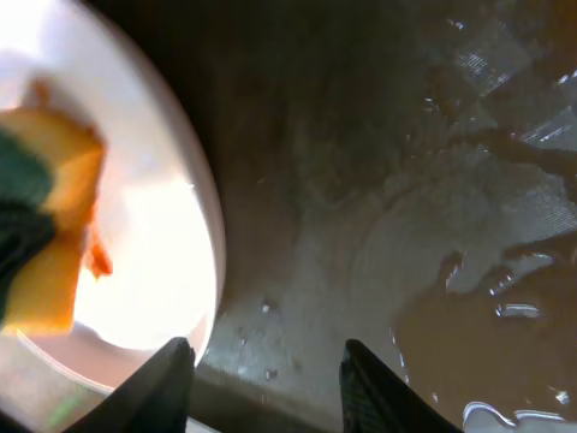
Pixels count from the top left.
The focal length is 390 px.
Of the surface at (117, 404) and the surface at (81, 391), is the latter farther from the camera?
yes
Of the surface at (16, 29) and the surface at (345, 49), is the latter farther from the camera?
no
Of the surface at (9, 60) and the surface at (183, 357), is the latter farther from the camera?
no
Estimate the real-world distance between the surface at (183, 357) and the surface at (117, 404). Report lengths in centimetres.
2.7 centimetres
